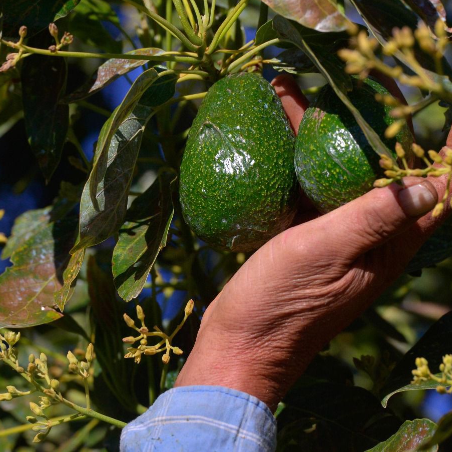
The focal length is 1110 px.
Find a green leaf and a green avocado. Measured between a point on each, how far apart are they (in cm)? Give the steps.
Green leaf: at (118, 158), depth ≈ 64.0 cm
Green avocado: at (239, 165), depth ≈ 62.7 cm
Difference in the image plane ≈ 7.0 cm
Depth difference = 64.0 - 62.7 = 1.3 cm
Straight-line distance = sqrt(difference in the image plane^2 + depth difference^2) = sqrt(7.0^2 + 1.3^2) = 7.1 cm
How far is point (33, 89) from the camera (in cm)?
72.0
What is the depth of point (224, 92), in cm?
65.1
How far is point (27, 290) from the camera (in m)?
0.712
